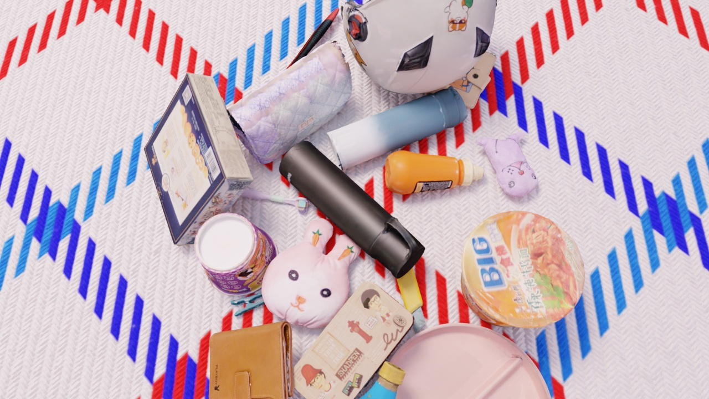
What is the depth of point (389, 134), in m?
0.759
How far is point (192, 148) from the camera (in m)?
0.714
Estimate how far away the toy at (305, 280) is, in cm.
72.5
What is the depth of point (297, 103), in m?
0.741
